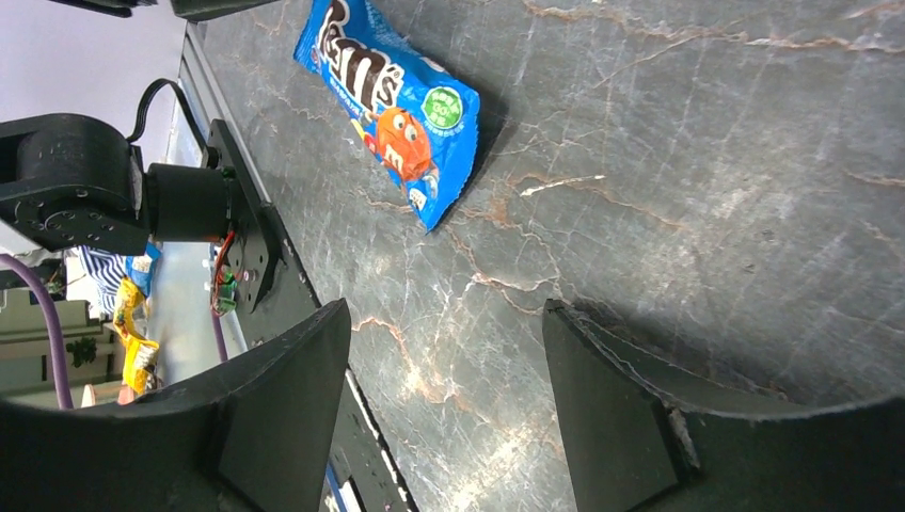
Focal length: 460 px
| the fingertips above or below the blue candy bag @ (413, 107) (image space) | below |
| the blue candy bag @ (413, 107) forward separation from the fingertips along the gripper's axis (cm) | 8.0 |
